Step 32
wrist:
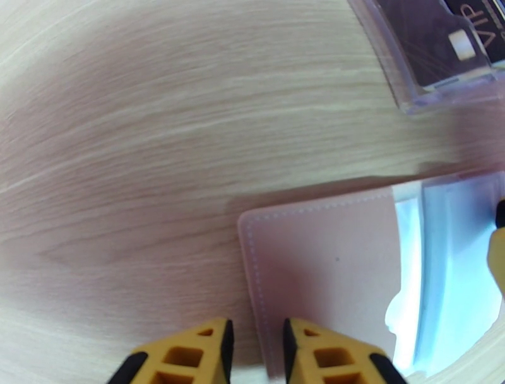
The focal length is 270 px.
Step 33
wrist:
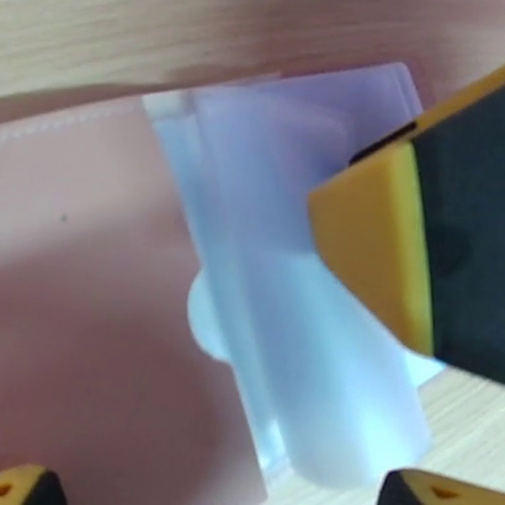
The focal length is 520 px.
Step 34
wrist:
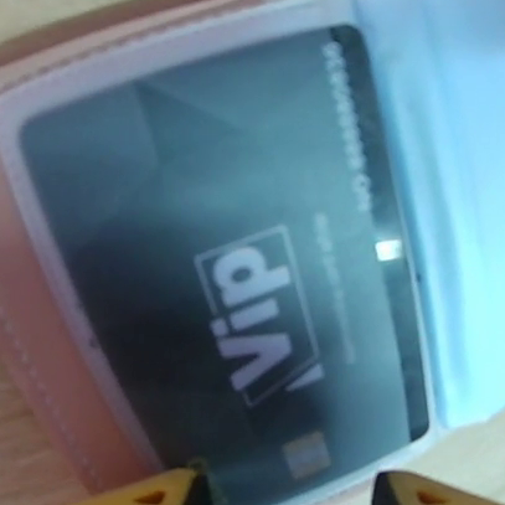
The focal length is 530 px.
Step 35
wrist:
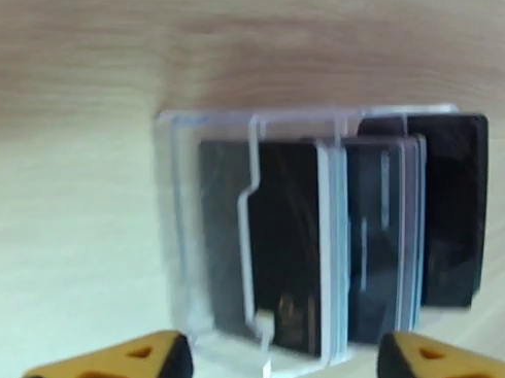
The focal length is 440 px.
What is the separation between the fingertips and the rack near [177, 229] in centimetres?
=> 9.7 centimeters
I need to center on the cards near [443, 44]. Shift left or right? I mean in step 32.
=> right
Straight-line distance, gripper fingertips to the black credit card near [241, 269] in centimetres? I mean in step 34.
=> 4.5 centimeters
